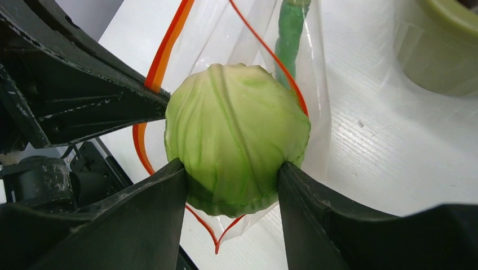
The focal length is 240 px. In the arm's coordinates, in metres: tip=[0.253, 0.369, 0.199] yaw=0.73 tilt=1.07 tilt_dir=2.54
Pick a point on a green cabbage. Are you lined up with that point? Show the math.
Green cabbage: at (238, 123)
Spot straight below the gripper: (233, 163)
Gap right in the picture ≈ 0.013 m
Gap up in the picture ≈ 0.019 m
Picture right, in the arm's axes = (cos(yaw), sin(yaw)) = (cos(0.73), sin(0.73)) = (0.745, 0.667)
Picture up, in the arm's axes = (-sin(yaw), cos(yaw)) = (-0.667, 0.745)
Move = gap right × picture right + gap up × picture up = 0.013 × (0.745, 0.667) + 0.019 × (-0.667, 0.745) = (-0.003, 0.023) m
Target = tip + move = (0.253, 0.369) + (-0.003, 0.023) = (0.250, 0.392) m
Length of the move = √((-0.003)² + 0.023²) = 0.023 m
Lined up (within 0.02 m)? 0.023 ≥ 0.02, so no
